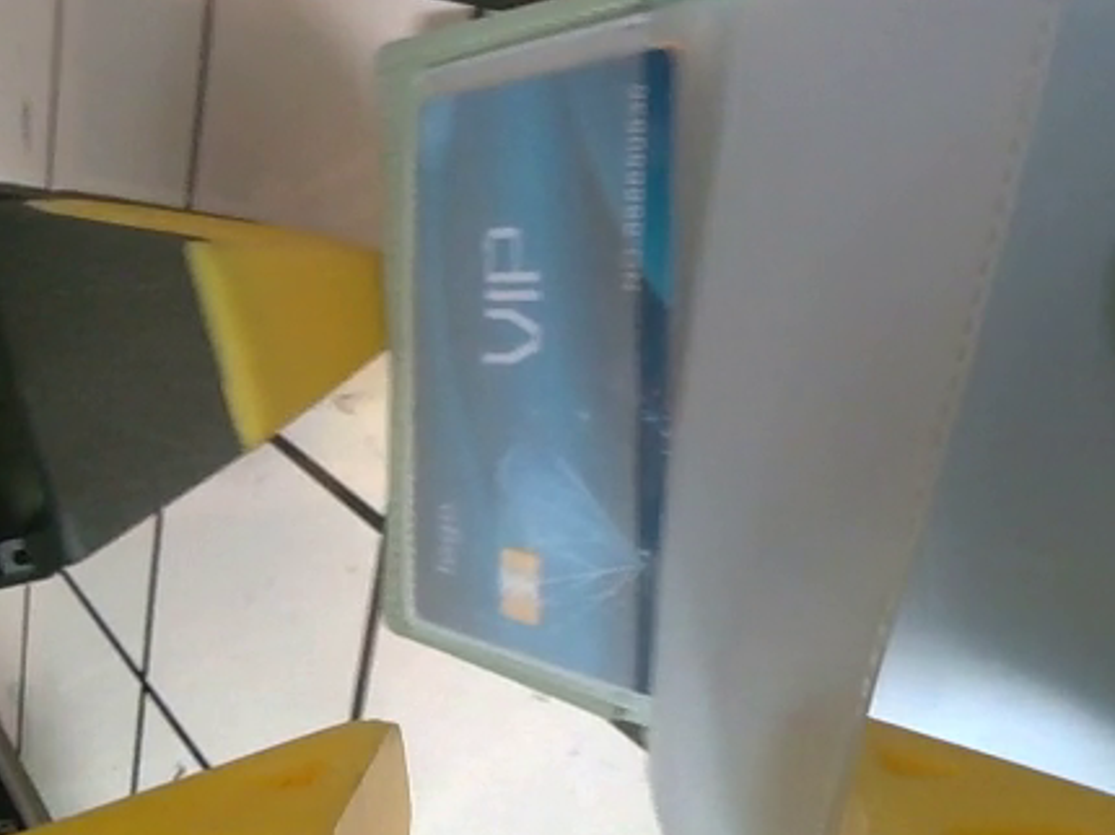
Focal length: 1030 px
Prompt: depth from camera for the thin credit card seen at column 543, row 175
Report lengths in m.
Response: 0.148 m

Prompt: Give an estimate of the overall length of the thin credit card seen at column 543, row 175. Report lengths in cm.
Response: 8.7 cm

